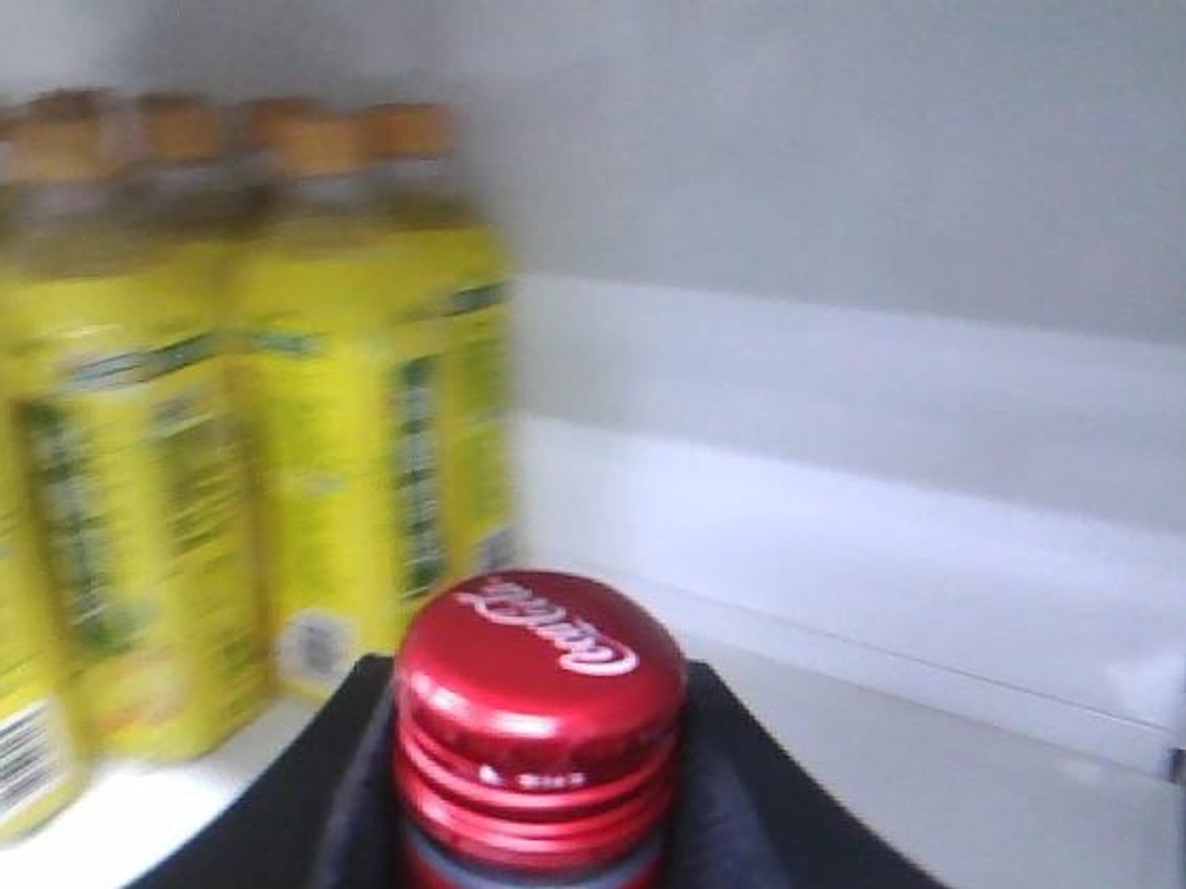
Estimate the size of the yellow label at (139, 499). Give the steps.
True size ~ 16.5 cm
Edge pixels: (104, 279), (180, 757)
Size in pixels = sqrt((180 - 104)**2 + (757 - 279)**2) = 484 px
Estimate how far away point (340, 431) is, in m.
0.351
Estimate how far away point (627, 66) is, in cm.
37.9
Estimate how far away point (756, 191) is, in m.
0.372
